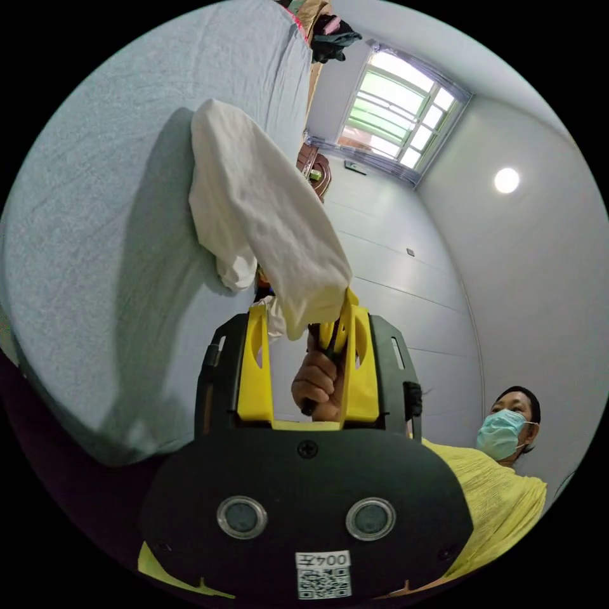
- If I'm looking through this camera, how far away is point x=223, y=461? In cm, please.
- 4.0 cm.
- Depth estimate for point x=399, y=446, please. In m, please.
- 0.044 m.
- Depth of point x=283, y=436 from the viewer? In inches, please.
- 1.9 in.
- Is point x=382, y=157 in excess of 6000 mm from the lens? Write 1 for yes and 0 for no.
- 0
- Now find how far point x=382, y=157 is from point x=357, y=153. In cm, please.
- 57.8 cm.
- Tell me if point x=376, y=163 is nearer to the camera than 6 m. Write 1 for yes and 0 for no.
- 1
